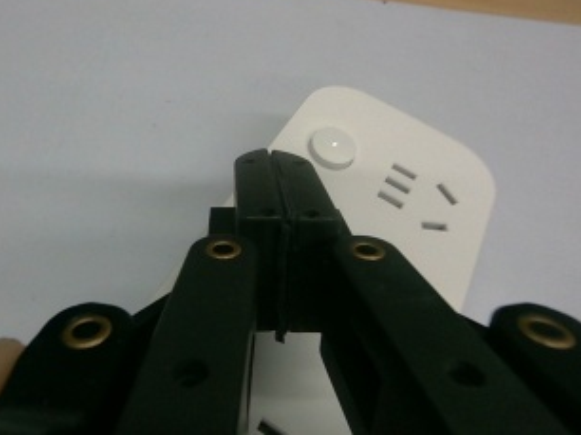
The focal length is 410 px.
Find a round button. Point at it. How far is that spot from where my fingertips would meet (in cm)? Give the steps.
Where the fingertips would meet: pixel (276, 214), depth: about 11.2 cm
Round button: pixel (333, 147), depth: about 13.1 cm
Forward = object depth - fingertip depth = 13.1 - 11.2 = 1.9 cm
Right of the fingertips: about 2.0 cm
Down from the fingertips: about -2.1 cm
Distance = sqrt(forward^2 + right^2 + down^2) = sqrt(1.9^2 + 2.0^2 + (-2.1)^2) = 3.5 cm
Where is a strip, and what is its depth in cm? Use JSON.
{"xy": [407, 226], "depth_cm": 12.2}
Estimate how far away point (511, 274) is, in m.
0.15
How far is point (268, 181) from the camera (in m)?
0.09
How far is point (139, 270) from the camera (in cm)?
13.3
